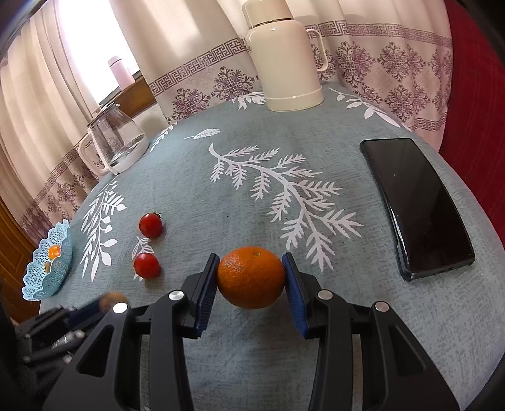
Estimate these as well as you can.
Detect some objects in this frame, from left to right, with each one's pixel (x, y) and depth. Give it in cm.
glass kettle: [119, 142]; 45.3 cm
pink bottle: [124, 79]; 49.0 cm
red cherry tomato: [146, 265]; 16.2 cm
red cherry tomato: [151, 224]; 20.3 cm

